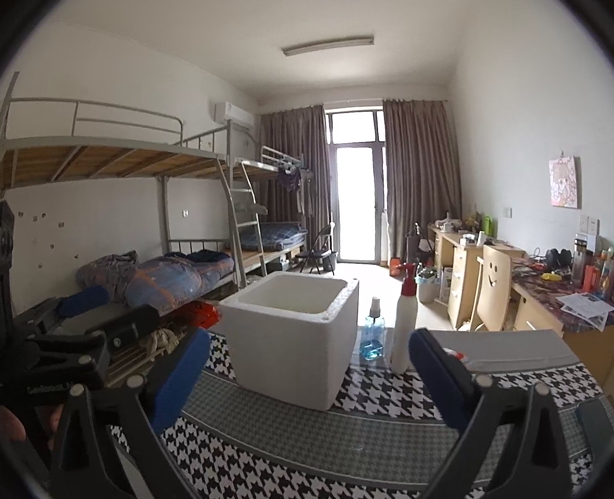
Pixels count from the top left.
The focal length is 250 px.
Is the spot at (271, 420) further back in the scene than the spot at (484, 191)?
no
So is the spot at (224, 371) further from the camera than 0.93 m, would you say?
no
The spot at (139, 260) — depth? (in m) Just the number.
2.06
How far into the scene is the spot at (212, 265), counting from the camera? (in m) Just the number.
1.80
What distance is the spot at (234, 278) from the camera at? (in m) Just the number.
2.10
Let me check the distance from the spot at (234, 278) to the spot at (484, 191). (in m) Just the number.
2.78
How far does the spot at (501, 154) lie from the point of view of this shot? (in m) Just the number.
1.60
